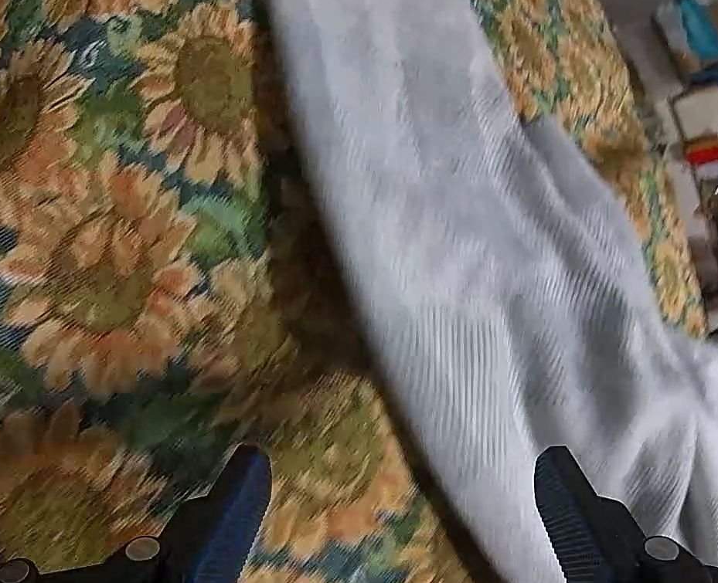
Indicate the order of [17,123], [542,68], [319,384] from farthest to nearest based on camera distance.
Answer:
[542,68], [319,384], [17,123]

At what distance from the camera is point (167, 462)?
13.5cm

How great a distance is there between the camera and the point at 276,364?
165 mm

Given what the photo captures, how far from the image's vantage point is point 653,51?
150.3 cm

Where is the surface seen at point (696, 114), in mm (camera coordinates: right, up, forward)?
(1435, 812, 1613)

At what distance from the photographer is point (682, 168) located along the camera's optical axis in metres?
1.752

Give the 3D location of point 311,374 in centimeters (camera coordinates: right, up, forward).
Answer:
(-1.7, -3.0, 17.2)

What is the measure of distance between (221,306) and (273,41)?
0.113 metres

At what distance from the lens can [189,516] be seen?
76mm

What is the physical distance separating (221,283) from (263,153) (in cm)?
5.3

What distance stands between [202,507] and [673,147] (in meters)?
2.298

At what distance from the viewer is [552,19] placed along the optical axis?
1.211 ft

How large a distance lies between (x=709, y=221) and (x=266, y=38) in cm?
224.8

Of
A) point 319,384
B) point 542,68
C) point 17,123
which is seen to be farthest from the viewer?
point 542,68

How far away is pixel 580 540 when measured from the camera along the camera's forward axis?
0.078 meters

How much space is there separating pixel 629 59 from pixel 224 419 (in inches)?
84.00

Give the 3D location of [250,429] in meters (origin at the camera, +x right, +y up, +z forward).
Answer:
(-0.037, -0.046, 0.155)

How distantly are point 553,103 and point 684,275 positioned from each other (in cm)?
24.2

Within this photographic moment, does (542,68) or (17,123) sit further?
(542,68)

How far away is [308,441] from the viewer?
0.166 metres

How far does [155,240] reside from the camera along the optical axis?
14.7 cm

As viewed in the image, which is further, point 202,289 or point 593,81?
point 593,81
